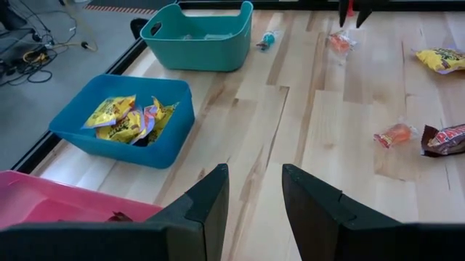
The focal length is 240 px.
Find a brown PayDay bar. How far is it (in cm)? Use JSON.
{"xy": [443, 142], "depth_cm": 27.8}
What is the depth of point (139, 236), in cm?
3.5
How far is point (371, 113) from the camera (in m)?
0.35
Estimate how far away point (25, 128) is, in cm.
176.0
